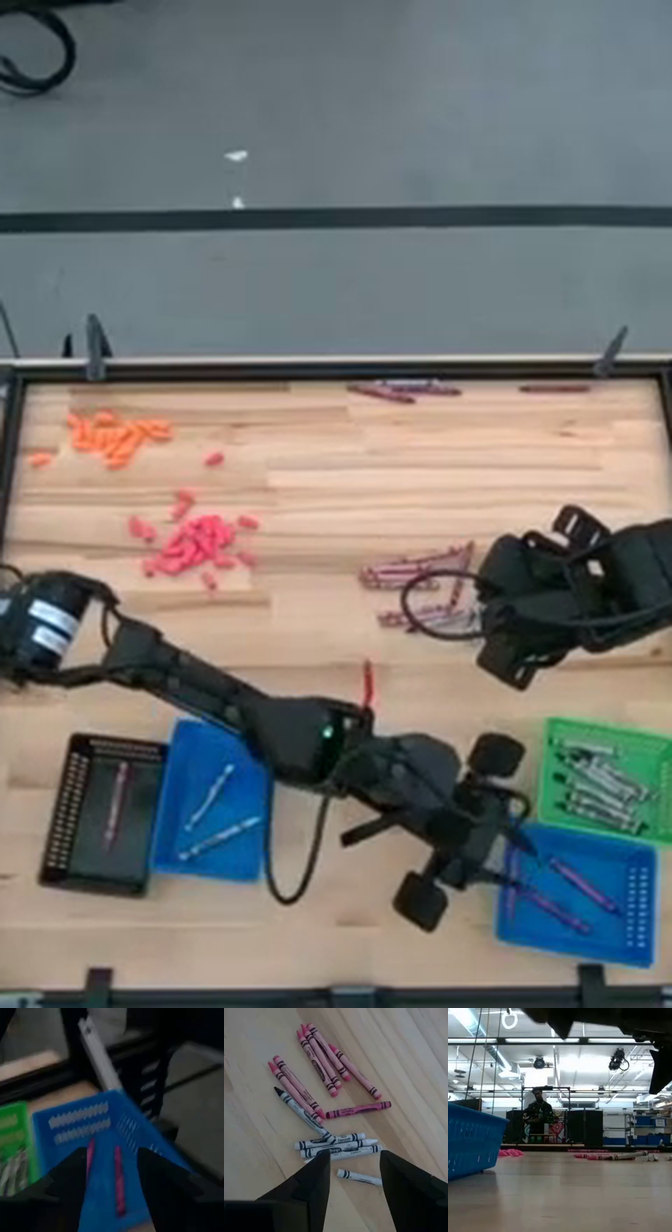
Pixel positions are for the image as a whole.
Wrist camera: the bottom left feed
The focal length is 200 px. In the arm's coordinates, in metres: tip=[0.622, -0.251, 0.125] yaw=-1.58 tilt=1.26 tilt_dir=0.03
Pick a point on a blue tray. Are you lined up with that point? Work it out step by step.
Blue tray: pixel (78, 1123)
Spot straight below the gripper: (123, 1221)
Gap right in the image: about -0.045 m
Gap up in the image: about 0.126 m
Image right, in the arm's axes = (cos(yaw), sin(yaw)) = (cos(-1.58), sin(-1.58)) = (-0.009, -1.000)
Image up, in the arm's axes = (-sin(yaw), cos(yaw)) = (1.000, -0.009)
Move = gap right * image right + gap up * image up = -0.045 * (-0.009, -1.000) + 0.126 * (1.000, -0.009) = (0.126, 0.044) m
New position = tip + move = (0.622, -0.251) + (0.126, 0.044) = (0.748, -0.207) m
Distance to move = sqrt(0.126^2 + 0.044^2) = 0.133 m
Lined up (within 0.02 m)? 0.133 >= 0.02, so no
